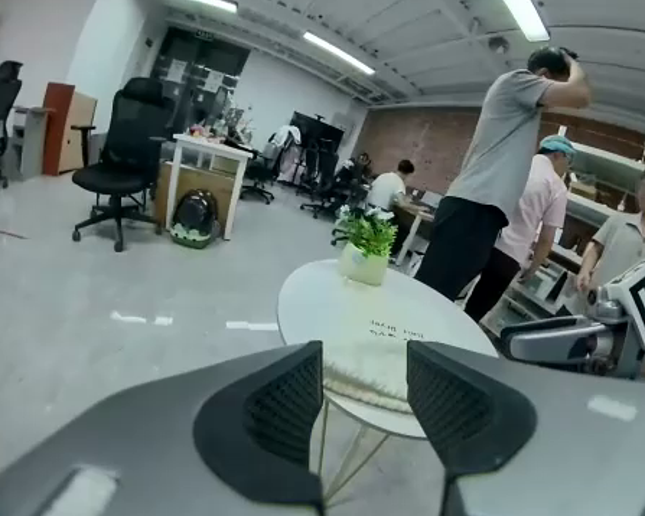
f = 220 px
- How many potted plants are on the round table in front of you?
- There is one potted plant on the round table.
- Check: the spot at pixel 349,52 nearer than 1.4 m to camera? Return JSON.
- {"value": false}
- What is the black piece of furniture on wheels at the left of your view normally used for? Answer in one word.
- Sitting
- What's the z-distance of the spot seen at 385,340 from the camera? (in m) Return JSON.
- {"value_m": 0.34}
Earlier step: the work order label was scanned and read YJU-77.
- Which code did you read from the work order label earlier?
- The work order label read YJU-77.
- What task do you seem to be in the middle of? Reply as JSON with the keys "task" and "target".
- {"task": "reaching with an open gripper", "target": "light-coloured item on the round table"}
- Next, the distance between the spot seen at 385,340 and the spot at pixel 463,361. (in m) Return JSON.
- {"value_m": 0.29}
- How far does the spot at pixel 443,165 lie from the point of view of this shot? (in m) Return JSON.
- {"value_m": 2.81}
